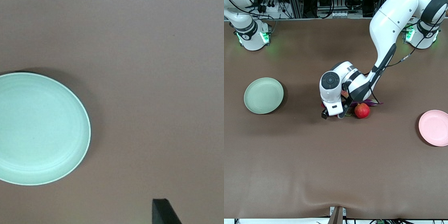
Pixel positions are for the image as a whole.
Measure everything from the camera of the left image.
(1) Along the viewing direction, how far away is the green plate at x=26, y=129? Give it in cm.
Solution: 54.6
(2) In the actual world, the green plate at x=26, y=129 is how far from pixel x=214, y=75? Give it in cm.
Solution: 34.0
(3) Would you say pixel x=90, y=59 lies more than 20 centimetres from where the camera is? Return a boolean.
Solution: True
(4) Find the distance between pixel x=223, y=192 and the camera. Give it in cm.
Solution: 66.2
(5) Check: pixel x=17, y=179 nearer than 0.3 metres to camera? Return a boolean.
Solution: False
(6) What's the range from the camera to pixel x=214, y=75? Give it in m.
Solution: 0.544
